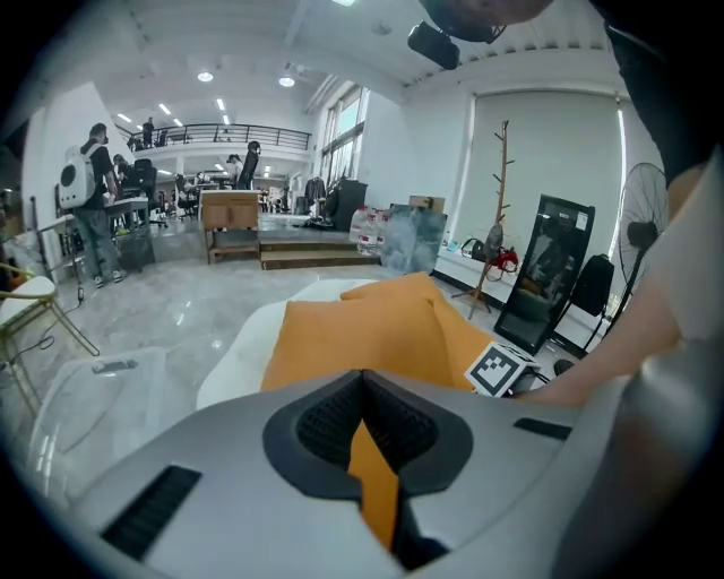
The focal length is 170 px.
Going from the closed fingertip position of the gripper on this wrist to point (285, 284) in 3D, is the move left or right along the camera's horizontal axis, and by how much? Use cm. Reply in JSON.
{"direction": "left", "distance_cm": 63.1}

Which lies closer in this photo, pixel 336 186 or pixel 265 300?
pixel 265 300

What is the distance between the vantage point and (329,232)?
8.247 ft

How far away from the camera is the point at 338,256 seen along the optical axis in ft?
6.759

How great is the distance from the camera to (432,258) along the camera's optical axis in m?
2.025

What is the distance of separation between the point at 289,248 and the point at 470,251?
2146 millimetres

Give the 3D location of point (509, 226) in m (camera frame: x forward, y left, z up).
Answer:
(1.426, -1.600, 0.590)

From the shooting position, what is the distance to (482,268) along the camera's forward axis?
5.264 ft

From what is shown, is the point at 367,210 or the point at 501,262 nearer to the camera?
the point at 501,262

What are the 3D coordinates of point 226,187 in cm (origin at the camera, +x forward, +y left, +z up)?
(160.3, 161.0, 115.4)

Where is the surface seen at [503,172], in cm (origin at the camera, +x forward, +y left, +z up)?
(100.4, -118.8, 90.3)

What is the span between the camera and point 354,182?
8.542 feet

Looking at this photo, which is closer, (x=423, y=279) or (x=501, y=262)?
(x=423, y=279)

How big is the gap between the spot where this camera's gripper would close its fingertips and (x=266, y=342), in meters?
0.441

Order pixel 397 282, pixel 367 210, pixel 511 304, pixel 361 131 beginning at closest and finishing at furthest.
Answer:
pixel 397 282, pixel 511 304, pixel 367 210, pixel 361 131

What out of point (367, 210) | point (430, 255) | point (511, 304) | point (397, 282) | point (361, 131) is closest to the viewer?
point (397, 282)

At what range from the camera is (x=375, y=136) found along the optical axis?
2847 millimetres

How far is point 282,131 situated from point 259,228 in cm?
611.9

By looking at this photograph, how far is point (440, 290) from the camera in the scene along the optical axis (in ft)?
5.830

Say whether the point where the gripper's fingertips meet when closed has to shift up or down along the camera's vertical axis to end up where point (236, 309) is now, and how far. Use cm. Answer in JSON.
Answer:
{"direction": "down", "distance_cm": 12.2}

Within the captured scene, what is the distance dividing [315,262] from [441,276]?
1568 mm

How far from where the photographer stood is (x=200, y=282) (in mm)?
1156

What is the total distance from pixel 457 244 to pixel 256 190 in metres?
2.410

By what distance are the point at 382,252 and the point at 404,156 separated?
1.700 meters

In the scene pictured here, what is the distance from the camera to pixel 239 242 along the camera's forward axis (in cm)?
183.1

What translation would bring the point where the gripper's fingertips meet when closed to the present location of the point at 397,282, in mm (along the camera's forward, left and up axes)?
(521, -135, 53)

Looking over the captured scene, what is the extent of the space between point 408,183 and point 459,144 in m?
0.935
